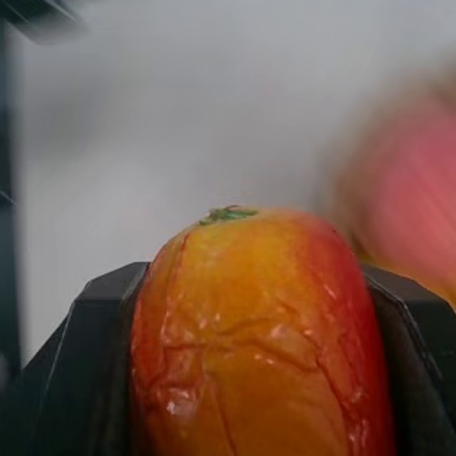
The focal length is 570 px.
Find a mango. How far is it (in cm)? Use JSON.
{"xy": [256, 390], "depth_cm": 6.2}
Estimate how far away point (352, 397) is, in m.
0.07
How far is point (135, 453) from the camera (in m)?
0.07
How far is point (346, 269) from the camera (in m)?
0.08
